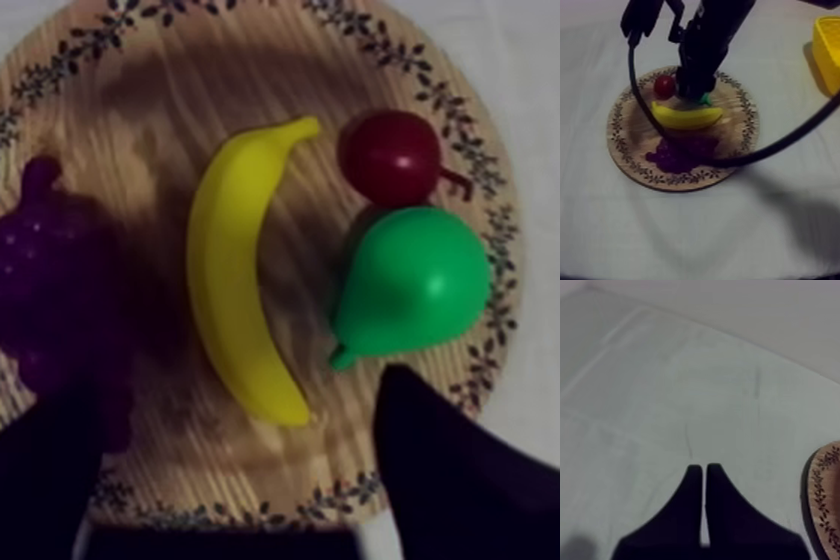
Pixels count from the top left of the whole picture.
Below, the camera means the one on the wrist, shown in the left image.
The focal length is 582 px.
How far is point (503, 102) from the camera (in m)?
0.297
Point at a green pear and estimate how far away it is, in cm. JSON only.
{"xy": [411, 283], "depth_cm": 24.2}
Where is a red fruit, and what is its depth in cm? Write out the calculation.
Position in the image: (390, 155)
Edge pixels: (365, 117), (421, 202)
Size in the image = √((421 - 365)² + (202 - 117)²) = 102 px
Physical size ≈ 4.6 cm
Distance = focal length · physical size / size in the image = 582 · 4.6 / 102 = 26.2 cm
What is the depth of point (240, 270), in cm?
24.6
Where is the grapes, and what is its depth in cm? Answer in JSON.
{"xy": [51, 306], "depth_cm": 21.9}
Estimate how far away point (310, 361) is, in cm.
29.0
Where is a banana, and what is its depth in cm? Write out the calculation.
Position in the image: (244, 283)
Edge pixels: (246, 413), (254, 131)
Size in the image = √((254 - 246)² + (413 - 131)²) = 282 px
Physical size ≈ 13.0 cm
Distance = focal length · physical size / size in the image = 582 · 13.0 / 282 = 26.8 cm
